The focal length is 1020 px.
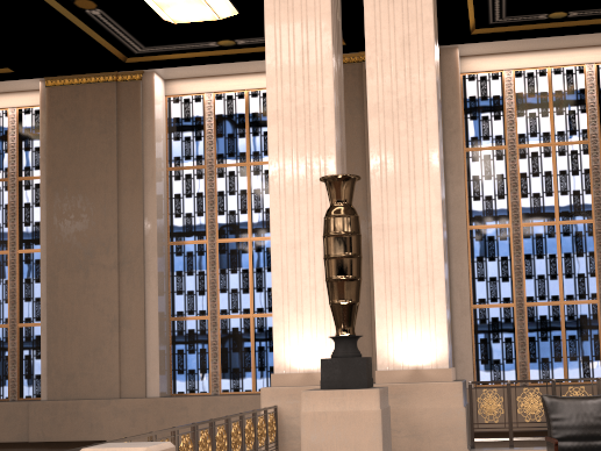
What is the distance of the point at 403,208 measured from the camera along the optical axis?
1009 cm

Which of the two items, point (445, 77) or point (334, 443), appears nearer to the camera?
point (334, 443)

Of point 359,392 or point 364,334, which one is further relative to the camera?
point 364,334

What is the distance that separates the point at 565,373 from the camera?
54.6ft

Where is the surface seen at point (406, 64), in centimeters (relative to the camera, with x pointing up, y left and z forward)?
(161, -106, 1027)

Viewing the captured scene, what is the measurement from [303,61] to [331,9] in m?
0.60

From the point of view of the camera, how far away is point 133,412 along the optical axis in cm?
1700

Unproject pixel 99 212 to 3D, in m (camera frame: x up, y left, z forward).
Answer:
(0.23, 3.48, 17.90)

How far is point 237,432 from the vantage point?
8.33 m

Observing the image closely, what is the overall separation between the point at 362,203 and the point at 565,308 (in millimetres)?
3793

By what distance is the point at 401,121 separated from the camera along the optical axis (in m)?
10.2

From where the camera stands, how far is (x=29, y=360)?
60.7 ft

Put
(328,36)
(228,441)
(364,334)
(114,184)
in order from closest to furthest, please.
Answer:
1. (228,441)
2. (328,36)
3. (364,334)
4. (114,184)

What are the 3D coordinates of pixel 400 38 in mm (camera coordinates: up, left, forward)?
(1870, -1007, 10323)

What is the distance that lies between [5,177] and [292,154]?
33.4 ft

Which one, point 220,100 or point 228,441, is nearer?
point 228,441

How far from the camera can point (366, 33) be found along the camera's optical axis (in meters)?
10.4

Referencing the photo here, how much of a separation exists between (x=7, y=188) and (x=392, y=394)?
453 inches

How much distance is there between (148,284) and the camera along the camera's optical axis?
17655 millimetres

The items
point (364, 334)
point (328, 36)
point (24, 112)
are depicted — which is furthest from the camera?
point (24, 112)

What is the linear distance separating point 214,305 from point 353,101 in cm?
428

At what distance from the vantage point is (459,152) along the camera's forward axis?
16.9m

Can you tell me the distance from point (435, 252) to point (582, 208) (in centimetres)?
775
